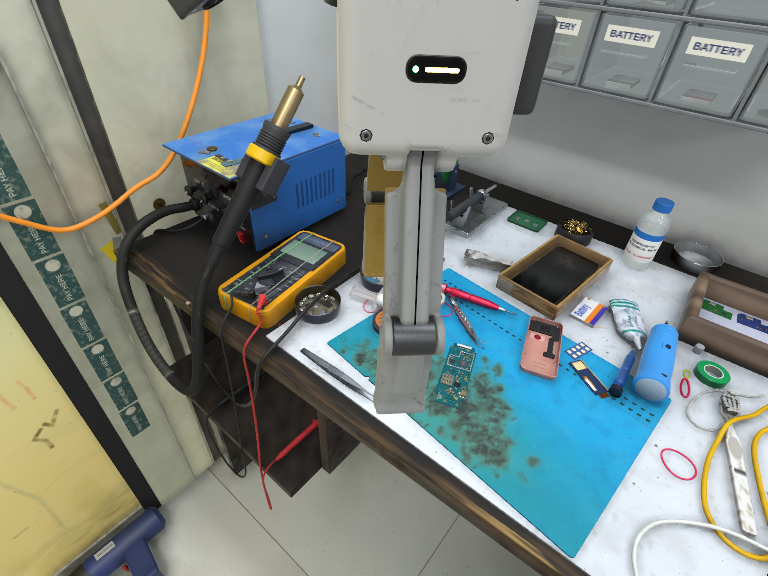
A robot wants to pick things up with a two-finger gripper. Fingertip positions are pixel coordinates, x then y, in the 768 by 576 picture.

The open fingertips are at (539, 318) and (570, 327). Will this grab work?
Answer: No

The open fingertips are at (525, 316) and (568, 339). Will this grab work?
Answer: Yes

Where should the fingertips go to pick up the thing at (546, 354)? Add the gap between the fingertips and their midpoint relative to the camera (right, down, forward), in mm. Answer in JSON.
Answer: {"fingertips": [[534, 345], [567, 356]], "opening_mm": 41, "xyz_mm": [210, 79, 544]}

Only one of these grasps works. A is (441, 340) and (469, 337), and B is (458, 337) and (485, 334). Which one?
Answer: B

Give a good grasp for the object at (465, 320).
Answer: [[446, 325], [480, 320]]

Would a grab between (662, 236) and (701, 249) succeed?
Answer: No

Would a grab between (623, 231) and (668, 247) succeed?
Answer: Yes

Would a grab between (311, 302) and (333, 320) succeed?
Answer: Yes

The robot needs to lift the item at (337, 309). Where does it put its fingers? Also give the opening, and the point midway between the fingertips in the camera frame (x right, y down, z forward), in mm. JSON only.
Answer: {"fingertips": [[305, 303], [343, 320]], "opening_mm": 60, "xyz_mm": [-79, 32, 573]}

